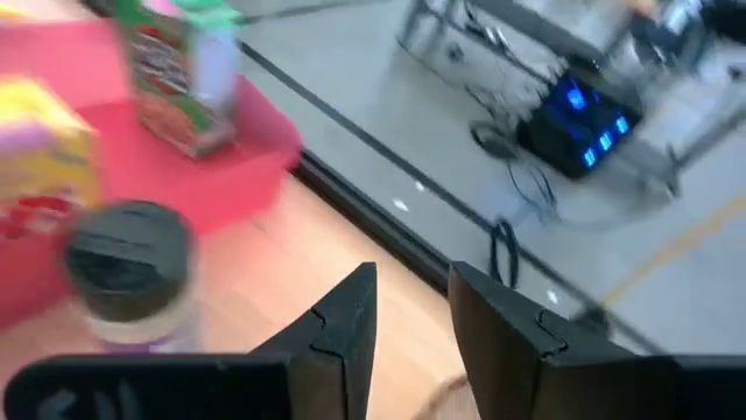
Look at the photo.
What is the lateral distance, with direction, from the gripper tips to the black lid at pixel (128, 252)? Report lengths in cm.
Left: 10.2 cm
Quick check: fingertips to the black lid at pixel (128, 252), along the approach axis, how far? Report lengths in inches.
1.2 in
